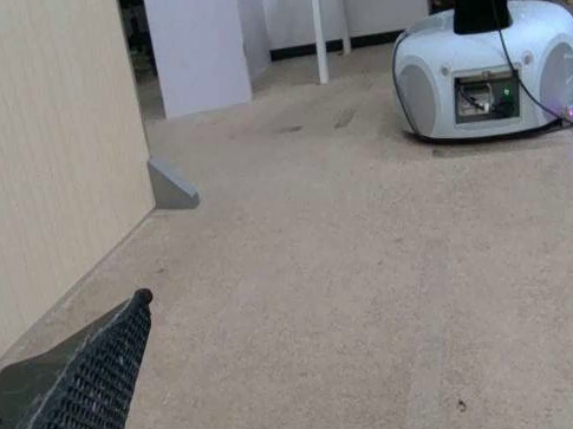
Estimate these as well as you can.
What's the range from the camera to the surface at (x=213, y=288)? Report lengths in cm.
~124 cm
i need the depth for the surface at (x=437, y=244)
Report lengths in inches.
~47 in
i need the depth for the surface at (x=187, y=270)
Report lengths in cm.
~134 cm
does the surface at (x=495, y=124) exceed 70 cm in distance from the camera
yes
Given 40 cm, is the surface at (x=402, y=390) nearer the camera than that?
no
